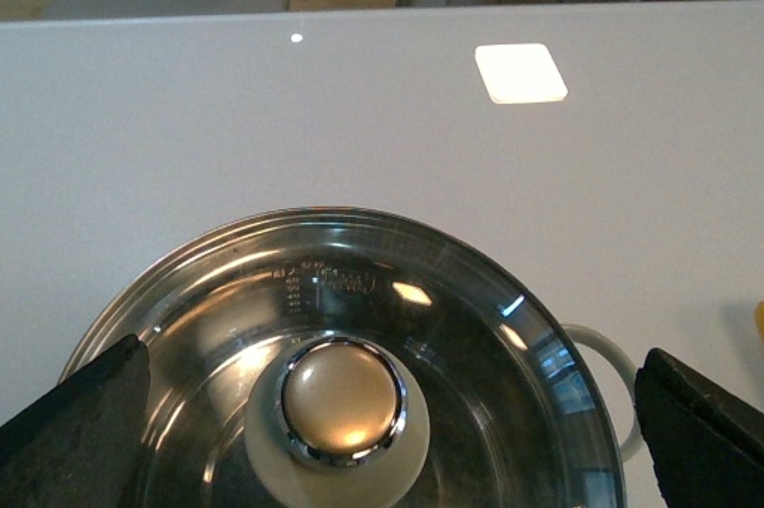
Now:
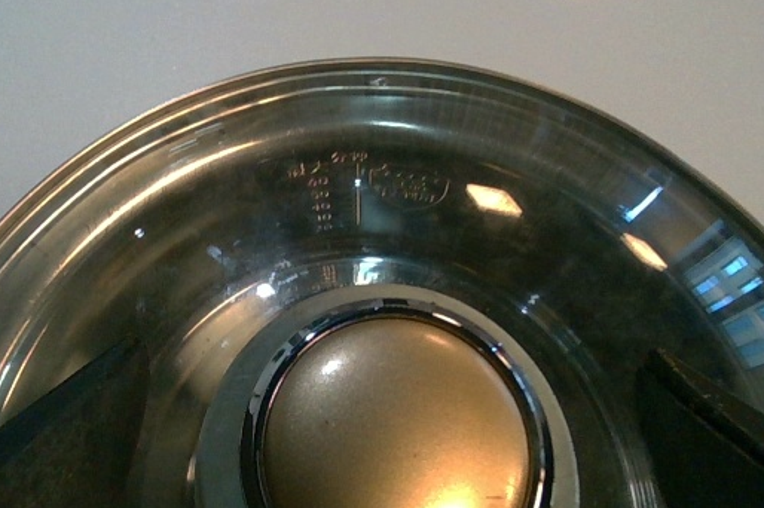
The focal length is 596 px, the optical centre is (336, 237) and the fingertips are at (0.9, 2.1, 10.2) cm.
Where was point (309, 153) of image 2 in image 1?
[288, 263]
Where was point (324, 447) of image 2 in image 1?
[310, 396]
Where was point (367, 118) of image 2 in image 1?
[324, 241]
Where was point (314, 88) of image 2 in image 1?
[291, 224]
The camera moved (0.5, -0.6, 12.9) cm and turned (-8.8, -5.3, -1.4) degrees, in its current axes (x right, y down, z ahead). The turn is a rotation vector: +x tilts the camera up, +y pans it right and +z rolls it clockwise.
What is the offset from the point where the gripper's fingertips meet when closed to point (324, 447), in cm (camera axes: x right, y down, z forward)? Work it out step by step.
In image 1: (310, 396)
Lens distortion: small
Corrected for the turn = (310, 396) rotated by (8.8, 5.3, 1.4) degrees = (363, 301)
Disparity in y = 301 - 447 = -146 px
Pixels from centre = 301 - 237 = 64 px
Depth = (focal length * move down - pixels from centre * move ahead) / disparity = (596 * (-0.6) - 64 * 12.9) / (-146) = (-357.6 - 825.6) / (-146) = -1183.2 / (-146) = 8.1 cm
Right of the camera = (x - centre x) * depth / focal length = (324 - 336) * 8.1 / 596 = -0.2 cm
Down from the camera = (y - centre y) * depth / focal length = (447 - 237) * 8.1 / 596 = 2.9 cm
From the fingertips = (right, down, depth) - fingertips = (-0.2, 2.9, 8.1) - (0.9, 2.1, 10.2) = (-1.1, 0.8, -2.1) cm
If I closed now, would that point be between the fingertips? yes
